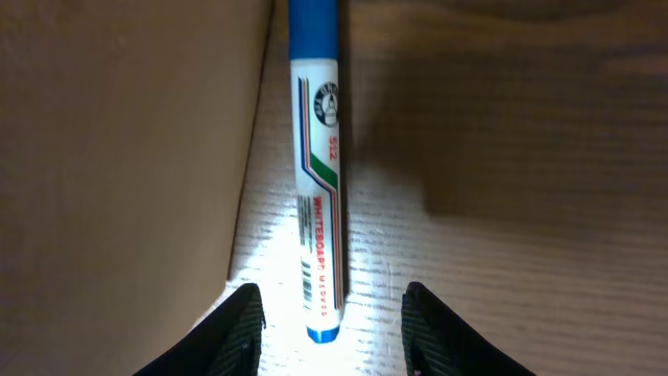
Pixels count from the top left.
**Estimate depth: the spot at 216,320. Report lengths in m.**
Approximately 0.071 m.

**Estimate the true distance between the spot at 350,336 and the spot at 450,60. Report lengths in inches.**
Approximately 4.3 in.

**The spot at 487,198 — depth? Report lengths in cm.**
Approximately 11.4 cm.

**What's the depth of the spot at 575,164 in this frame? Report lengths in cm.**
Approximately 10.7 cm.

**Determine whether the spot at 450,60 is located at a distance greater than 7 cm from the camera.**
Yes.

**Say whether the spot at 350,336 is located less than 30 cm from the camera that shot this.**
Yes.

